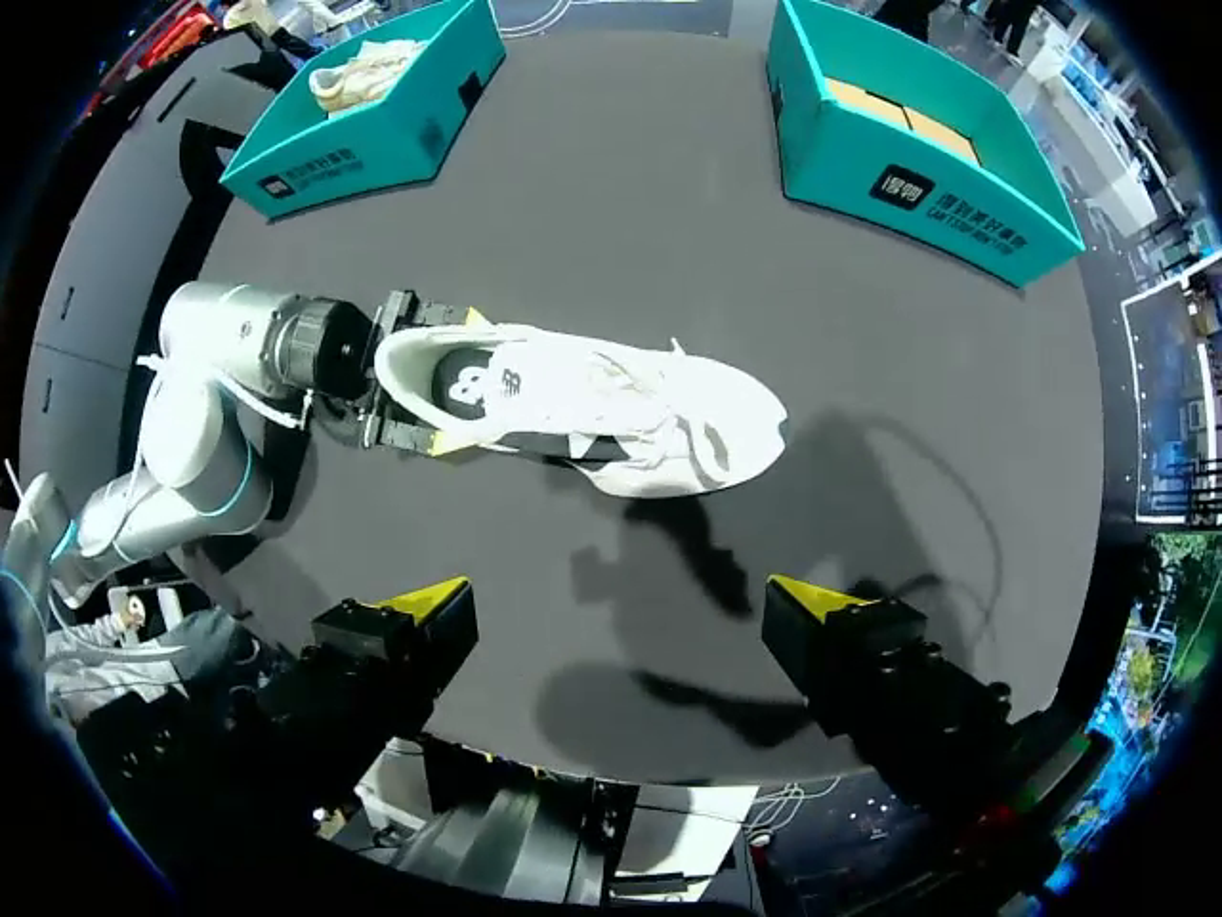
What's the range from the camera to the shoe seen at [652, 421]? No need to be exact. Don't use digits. twenty-five centimetres
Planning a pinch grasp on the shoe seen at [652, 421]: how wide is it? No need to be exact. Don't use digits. eight centimetres
